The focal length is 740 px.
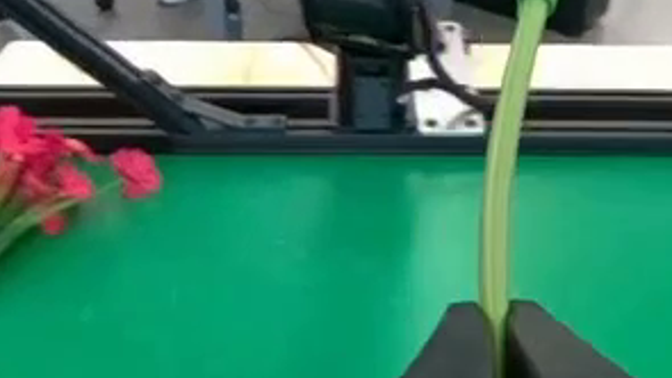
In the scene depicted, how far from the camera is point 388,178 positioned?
22.22 inches

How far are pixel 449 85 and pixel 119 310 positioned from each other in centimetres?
29.3

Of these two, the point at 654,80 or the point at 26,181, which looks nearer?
the point at 26,181

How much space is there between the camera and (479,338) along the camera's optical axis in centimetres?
9.0

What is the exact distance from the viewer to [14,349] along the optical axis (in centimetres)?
44.2

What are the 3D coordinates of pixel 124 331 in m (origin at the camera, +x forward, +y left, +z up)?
(0.450, 0.124, -0.084)

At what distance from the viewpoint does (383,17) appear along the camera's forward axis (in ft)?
1.590

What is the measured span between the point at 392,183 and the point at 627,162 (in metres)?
0.189

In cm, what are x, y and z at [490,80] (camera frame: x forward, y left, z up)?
(65.6, -13.9, 9.6)

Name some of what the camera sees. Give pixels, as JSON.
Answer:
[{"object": "thin green stem", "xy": [506, 153]}]

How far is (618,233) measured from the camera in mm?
504

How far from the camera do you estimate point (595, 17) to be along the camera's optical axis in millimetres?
2523

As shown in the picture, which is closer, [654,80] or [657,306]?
[657,306]

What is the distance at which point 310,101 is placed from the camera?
2.018 feet

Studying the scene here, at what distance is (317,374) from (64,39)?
0.305 meters

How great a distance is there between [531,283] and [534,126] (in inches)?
6.78

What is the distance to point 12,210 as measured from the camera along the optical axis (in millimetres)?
510

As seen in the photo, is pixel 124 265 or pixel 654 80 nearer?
pixel 124 265
